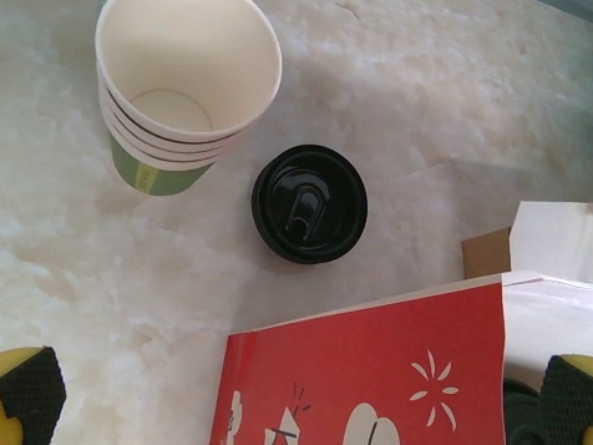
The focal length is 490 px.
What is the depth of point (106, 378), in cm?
31.8
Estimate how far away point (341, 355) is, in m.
0.20
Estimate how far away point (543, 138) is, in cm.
53.8
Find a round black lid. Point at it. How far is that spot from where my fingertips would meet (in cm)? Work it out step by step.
Where the fingertips would meet: at (302, 376), depth ≈ 9.4 cm
Round black lid: at (308, 198), depth ≈ 38.5 cm
Forward = object depth - fingertip depth = 38.5 - 9.4 = 29.1 cm
Right of the fingertips ≈ 0.7 cm
Down from the fingertips ≈ -3.3 cm
Total distance = sqrt(forward^2 + right^2 + down^2) = sqrt(29.1^2 + 0.7^2 + (-3.3)^2) = 29.3 cm
